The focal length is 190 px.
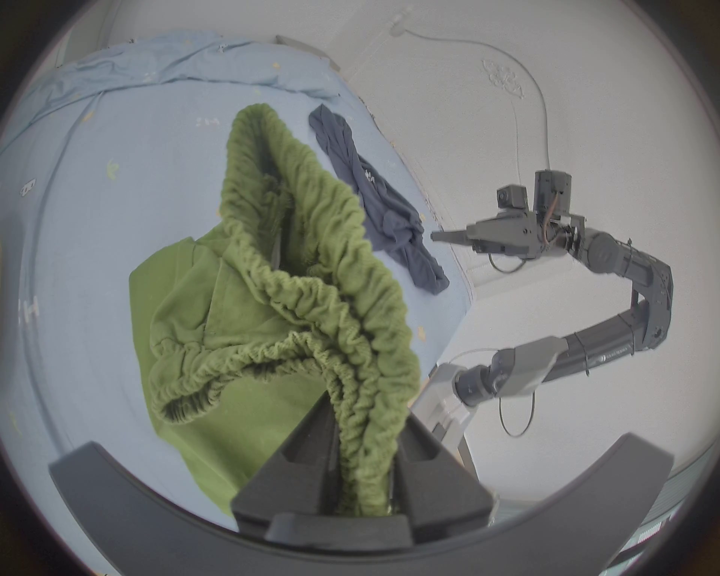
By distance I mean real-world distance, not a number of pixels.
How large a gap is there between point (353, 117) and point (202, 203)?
28.25 inches

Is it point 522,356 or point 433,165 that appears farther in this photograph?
point 433,165

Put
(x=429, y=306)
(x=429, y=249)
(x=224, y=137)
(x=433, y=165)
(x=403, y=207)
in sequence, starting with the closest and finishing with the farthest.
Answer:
(x=224, y=137) → (x=403, y=207) → (x=429, y=306) → (x=429, y=249) → (x=433, y=165)

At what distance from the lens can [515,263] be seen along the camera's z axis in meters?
0.613

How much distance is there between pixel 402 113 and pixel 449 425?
114.4 cm

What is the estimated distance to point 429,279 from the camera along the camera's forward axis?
0.468m

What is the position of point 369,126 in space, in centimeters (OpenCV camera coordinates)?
(3.8, -68.2, 67.2)

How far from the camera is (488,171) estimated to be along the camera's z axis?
0.573 metres

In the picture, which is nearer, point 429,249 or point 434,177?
point 429,249

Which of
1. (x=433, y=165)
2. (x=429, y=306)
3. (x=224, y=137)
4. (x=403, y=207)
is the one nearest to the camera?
(x=224, y=137)

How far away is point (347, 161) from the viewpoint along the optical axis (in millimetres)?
444

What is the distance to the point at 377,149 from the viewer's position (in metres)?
0.627

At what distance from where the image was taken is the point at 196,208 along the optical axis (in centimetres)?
21.4

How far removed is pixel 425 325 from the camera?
460mm

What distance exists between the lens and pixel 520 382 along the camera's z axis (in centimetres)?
27.0

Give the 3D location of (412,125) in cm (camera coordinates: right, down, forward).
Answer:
(23.1, -72.4, 68.9)

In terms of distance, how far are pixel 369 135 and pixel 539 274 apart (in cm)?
82.8

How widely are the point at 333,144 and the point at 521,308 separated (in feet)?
2.834

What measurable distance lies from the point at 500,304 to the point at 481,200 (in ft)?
1.385

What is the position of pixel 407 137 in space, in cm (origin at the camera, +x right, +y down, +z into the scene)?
(21.3, -67.9, 72.7)

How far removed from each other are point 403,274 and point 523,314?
586mm

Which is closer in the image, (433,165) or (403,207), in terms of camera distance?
(403,207)

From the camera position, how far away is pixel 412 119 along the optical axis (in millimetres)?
676
